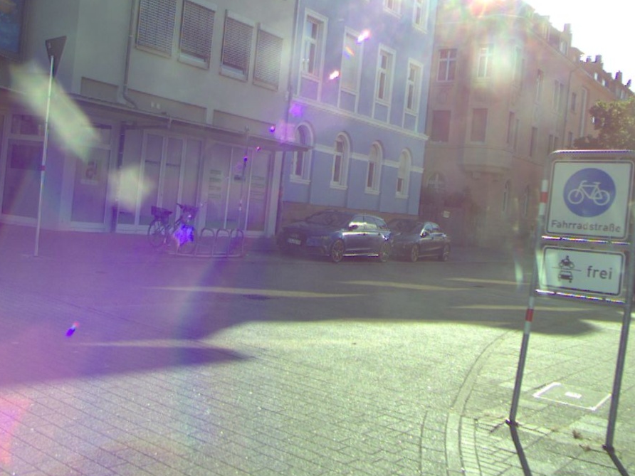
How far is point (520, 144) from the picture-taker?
45.3m

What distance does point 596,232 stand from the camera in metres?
5.81

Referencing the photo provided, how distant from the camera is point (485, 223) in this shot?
41.8 metres

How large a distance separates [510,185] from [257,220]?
82.3 feet

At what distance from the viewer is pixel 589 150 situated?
43279 millimetres

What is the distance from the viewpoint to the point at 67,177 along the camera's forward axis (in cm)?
1709

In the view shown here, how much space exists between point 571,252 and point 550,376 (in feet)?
8.97

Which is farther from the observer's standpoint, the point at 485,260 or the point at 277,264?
the point at 485,260

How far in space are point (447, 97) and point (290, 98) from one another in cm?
2050

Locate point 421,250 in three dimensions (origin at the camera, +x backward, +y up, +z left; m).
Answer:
(-25.53, -0.37, -3.57)

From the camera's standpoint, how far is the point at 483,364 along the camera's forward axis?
28.1ft

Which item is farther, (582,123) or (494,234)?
(582,123)

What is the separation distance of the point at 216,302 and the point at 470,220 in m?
33.0

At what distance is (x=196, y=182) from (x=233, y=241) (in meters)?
2.08

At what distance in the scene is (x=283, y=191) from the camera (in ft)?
82.3

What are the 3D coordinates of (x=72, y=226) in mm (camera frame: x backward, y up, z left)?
(-17513, 268, 6340)

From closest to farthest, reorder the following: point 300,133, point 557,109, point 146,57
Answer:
point 146,57 → point 300,133 → point 557,109

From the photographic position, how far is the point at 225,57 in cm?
2165

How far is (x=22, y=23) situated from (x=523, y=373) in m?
14.4

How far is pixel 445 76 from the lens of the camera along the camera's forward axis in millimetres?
43391

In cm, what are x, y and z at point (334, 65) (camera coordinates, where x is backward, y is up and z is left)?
(-2716, 638, -65)

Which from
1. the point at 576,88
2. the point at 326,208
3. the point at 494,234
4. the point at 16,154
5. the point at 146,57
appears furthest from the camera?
the point at 576,88

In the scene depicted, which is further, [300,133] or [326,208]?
[300,133]
